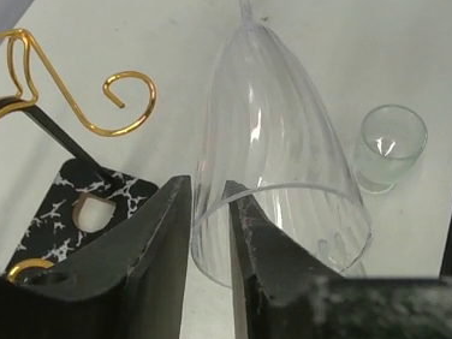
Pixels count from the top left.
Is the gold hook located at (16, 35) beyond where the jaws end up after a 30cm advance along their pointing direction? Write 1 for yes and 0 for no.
0
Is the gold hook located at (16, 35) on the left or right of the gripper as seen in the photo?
left
